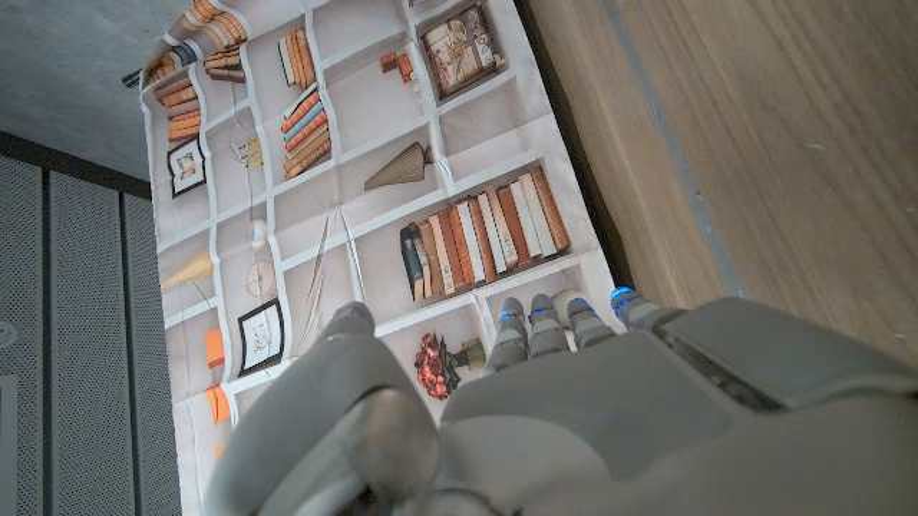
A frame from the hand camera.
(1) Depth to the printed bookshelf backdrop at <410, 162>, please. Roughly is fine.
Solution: 56 cm
